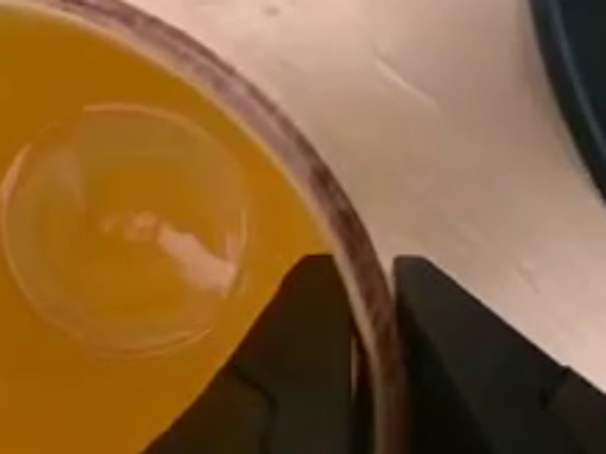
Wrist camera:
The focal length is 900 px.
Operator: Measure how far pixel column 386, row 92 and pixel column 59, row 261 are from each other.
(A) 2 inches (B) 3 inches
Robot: B
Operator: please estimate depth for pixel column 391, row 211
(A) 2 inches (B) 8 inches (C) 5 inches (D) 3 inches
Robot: B
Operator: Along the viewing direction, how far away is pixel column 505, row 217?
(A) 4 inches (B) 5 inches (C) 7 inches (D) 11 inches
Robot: C
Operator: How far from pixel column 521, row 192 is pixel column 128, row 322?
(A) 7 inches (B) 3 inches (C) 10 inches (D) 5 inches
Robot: B
